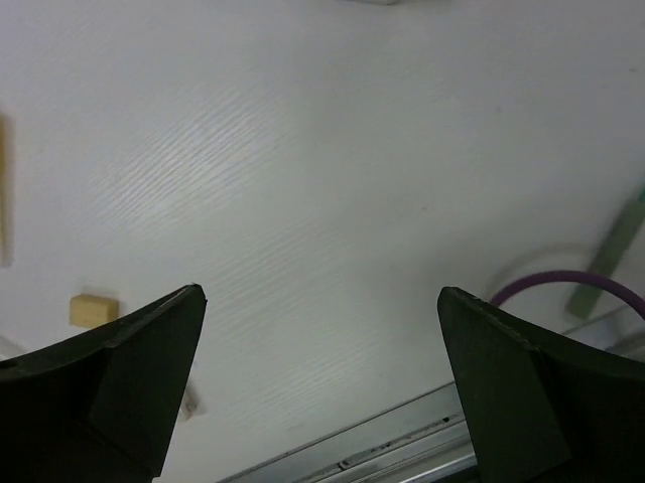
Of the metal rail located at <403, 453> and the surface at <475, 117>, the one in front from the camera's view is the surface at <475, 117>.
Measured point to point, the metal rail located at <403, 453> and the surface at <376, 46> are 26.8 cm apart.
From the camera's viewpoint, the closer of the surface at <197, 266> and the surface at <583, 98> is the surface at <583, 98>.
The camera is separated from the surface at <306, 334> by 27.2 cm.
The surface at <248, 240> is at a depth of 26.8 cm.
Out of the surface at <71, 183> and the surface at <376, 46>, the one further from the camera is the surface at <71, 183>.
